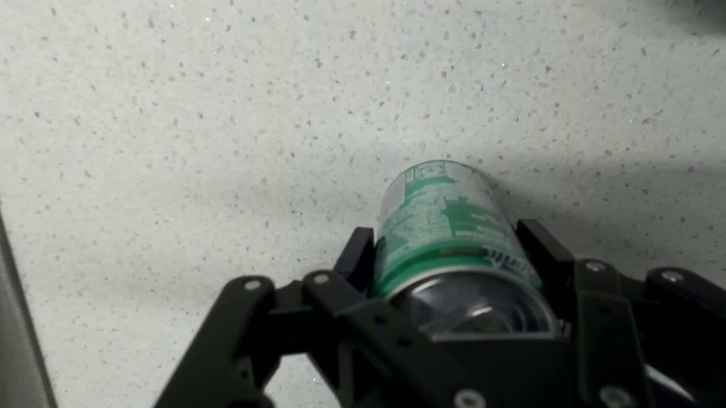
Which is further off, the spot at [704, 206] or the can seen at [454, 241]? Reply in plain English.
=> Looking at the spot at [704, 206] and the can seen at [454, 241], the one further back is the spot at [704, 206].
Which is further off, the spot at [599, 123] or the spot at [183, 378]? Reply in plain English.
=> Looking at the spot at [599, 123] and the spot at [183, 378], the one further back is the spot at [599, 123].
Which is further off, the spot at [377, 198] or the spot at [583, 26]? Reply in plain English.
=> Looking at the spot at [377, 198] and the spot at [583, 26], the one further back is the spot at [377, 198].
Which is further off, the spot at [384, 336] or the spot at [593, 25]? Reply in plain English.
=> Looking at the spot at [384, 336] and the spot at [593, 25], the one further back is the spot at [593, 25].
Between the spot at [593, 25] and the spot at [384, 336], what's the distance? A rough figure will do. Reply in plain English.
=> The real-world distance between the spot at [593, 25] and the spot at [384, 336] is approximately 17 cm.
